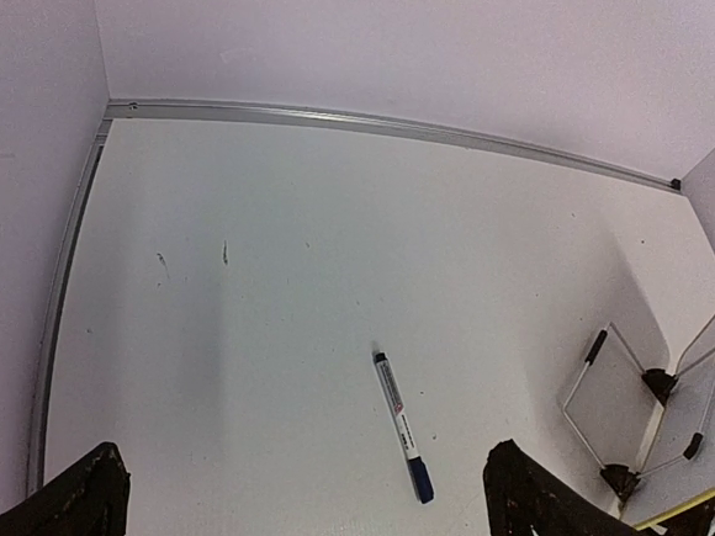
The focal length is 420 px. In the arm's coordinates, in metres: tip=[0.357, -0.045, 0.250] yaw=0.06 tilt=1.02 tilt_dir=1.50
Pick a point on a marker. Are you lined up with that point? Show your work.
Marker: pixel (423, 486)
Going straight down, the gripper lands at: (249, 484)
Error right in the image ≈ 0.148 m
Error up in the image ≈ -0.005 m
Image right, in the arm's axes = (cos(yaw), sin(yaw)) = (cos(0.06), sin(0.06)) = (0.998, 0.060)
Image up, in the arm's axes = (-sin(yaw), cos(yaw)) = (-0.060, 0.998)
Move = error right × image right + error up × image up = 0.148 × (0.998, 0.060) + (-0.005) × (-0.060, 0.998) = (0.148, 0.004) m
New position = tip + move = (0.357, -0.045) + (0.148, 0.004) = (0.505, -0.041) m
Length of the move = √(0.148² + 0.004²) = 0.148 m
Lined up (within 0.02 m)? 0.148 ≥ 0.02, so no
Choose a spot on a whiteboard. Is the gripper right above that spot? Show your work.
Whiteboard: pixel (248, 258)
Going straight down, the gripper lands at: (249, 484)
Error right in the image ≈ -0.012 m
Error up in the image ≈ 0.209 m
Image right, in the arm's axes = (cos(yaw), sin(yaw)) = (cos(0.06), sin(0.06)) = (0.998, 0.060)
Image up, in the arm's axes = (-sin(yaw), cos(yaw)) = (-0.060, 0.998)
Move = error right × image right + error up × image up = -0.012 × (0.998, 0.060) + 0.209 × (-0.060, 0.998) = (-0.025, 0.208) m
New position = tip + move = (0.357, -0.045) + (-0.025, 0.208) = (0.332, 0.163) m
Length of the move = √((-0.025)² + 0.208²) = 0.209 m
Lined up (within 0.02 m)? 0.209 ≥ 0.02, so no
